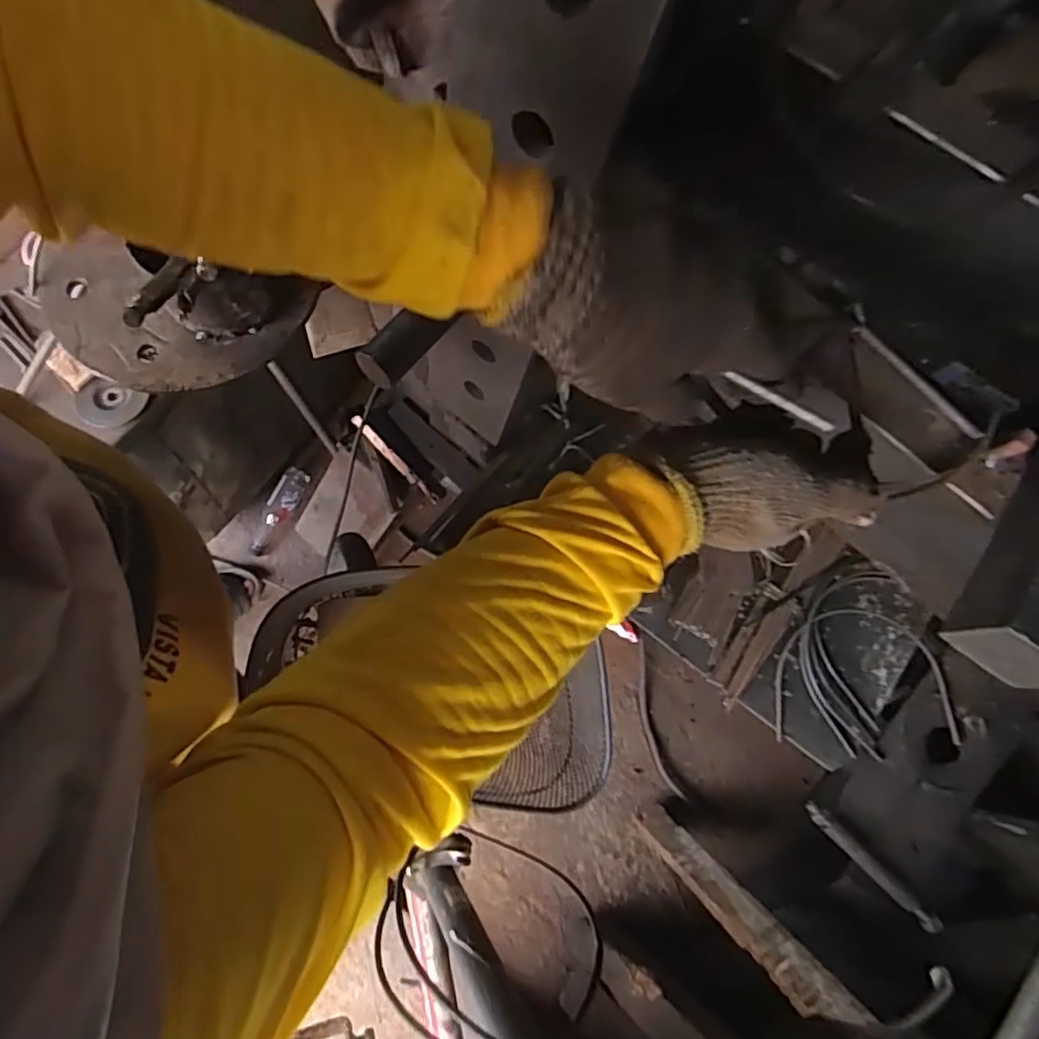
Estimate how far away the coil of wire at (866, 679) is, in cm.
93.7
